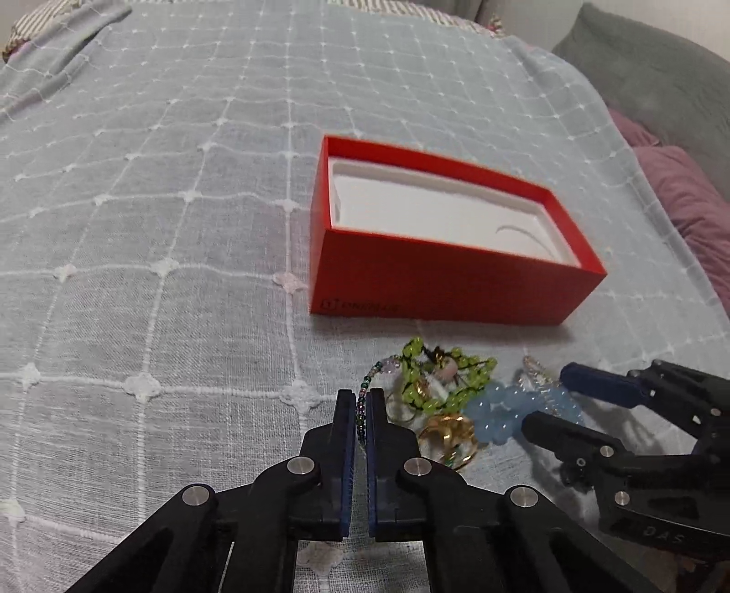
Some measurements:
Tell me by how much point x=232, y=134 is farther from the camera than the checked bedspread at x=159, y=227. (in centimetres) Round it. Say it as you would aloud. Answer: eight centimetres
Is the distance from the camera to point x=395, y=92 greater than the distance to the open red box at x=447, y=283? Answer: yep
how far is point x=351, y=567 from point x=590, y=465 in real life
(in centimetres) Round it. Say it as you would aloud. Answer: ten centimetres
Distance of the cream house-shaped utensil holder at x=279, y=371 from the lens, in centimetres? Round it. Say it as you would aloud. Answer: not in the image
